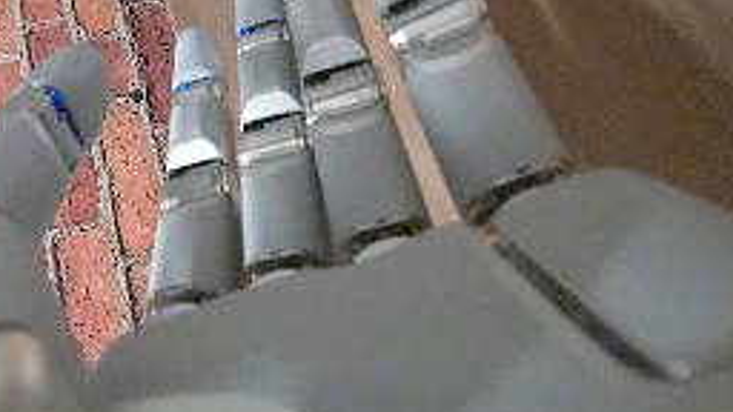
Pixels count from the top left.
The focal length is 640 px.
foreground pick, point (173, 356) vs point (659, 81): point (173, 356)
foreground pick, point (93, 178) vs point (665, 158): point (665, 158)
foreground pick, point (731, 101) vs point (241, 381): point (241, 381)
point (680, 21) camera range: 138 millimeters
